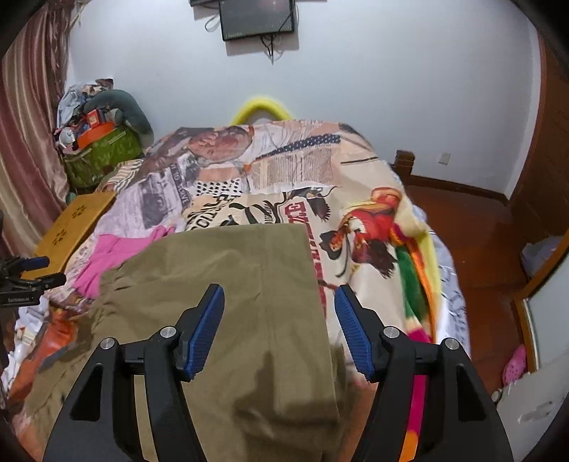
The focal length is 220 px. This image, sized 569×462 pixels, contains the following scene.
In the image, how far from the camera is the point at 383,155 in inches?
50.66

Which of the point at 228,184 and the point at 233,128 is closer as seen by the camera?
the point at 228,184

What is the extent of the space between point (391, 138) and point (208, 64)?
1245mm

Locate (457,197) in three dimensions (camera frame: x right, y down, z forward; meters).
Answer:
(1.376, -0.300, 1.255)

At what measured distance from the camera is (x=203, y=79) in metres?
1.063

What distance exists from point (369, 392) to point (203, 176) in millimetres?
555

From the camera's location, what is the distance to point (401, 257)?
0.291m

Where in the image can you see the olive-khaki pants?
[227, 284]

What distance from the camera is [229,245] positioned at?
10.95 inches

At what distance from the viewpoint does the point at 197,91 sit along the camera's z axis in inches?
44.34

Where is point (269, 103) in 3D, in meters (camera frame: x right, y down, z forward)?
(-0.052, -0.788, 1.143)

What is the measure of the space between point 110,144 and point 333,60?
1520 millimetres

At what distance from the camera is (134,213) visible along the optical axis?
482mm

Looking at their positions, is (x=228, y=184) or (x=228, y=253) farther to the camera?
(x=228, y=184)

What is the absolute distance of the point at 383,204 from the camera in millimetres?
315

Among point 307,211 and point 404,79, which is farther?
point 404,79

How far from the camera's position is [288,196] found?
17.02 inches

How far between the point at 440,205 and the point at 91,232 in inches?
73.27
